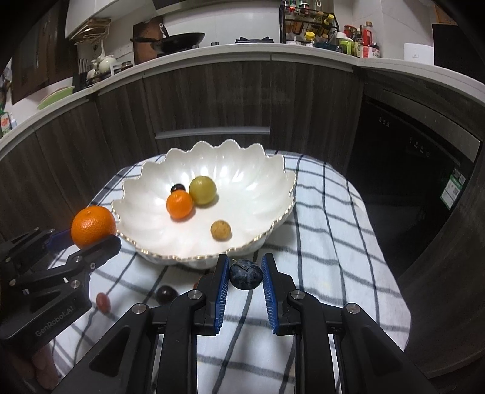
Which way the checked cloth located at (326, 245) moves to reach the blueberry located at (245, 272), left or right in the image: left.
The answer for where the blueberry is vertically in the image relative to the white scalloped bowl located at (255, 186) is down.
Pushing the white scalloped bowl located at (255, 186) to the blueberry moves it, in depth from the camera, closer
